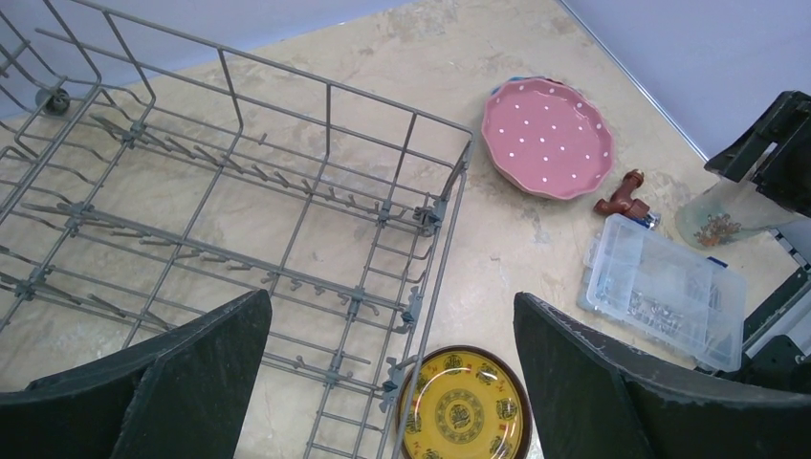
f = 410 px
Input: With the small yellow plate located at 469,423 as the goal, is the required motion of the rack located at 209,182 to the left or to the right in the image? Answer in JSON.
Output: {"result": "right"}
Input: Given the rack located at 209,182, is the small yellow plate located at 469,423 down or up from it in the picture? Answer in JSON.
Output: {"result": "down"}
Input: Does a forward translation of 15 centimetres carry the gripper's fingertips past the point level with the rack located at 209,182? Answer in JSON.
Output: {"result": false}
